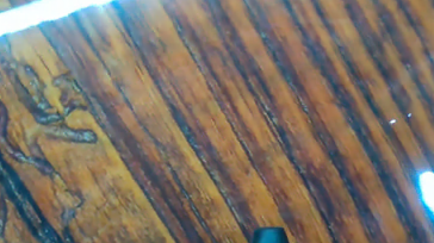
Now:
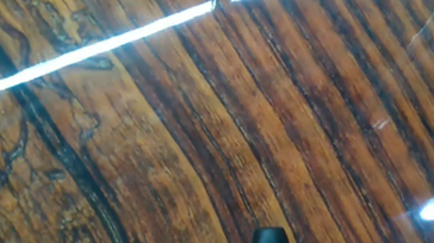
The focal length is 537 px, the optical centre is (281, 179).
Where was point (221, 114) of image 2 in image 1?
[211, 193]
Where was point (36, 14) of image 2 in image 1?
[14, 79]
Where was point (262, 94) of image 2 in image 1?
[256, 172]
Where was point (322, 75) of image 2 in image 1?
[320, 152]
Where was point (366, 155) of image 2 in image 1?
[363, 240]
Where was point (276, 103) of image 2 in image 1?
[270, 182]
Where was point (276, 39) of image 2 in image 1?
[272, 111]
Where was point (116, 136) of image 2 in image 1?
[100, 216]
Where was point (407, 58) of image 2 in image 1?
[411, 135]
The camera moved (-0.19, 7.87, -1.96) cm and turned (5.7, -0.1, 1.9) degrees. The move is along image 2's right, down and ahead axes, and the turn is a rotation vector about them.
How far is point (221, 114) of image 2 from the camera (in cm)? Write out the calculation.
Match in image 1: (211, 193)
Lens distortion: small
With the camera's turn undone = (211, 193) rotated by (-5.7, 0.1, -1.9) degrees = (213, 249)
Disparity in y = 249 - 114 = 135 px
Pixels from centre = 249 - 179 = 70 px
Depth = (focal length * move down - pixels from centre * move ahead) / disparity = (537 * 7.87 - 70 * (-1.96)) / 135 = (4226.19 - (-137.2)) / 135 = 4363.39 / 135 = 32.3 cm
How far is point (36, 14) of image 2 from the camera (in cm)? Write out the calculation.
Match in image 1: (14, 79)
Lens distortion: small
With the camera's turn undone = (14, 79) rotated by (-5.7, 0.1, -1.9) degrees = (16, 142)
Disparity in y = 142 - 14 = 128 px
Pixels from centre = 142 - 179 = -37 px
Depth = (focal length * move down - pixels from centre * move ahead) / disparity = (537 * 7.87 - (-37) * (-1.96)) / 128 = (4226.19 - 72.52) / 128 = 4153.67 / 128 = 32.5 cm
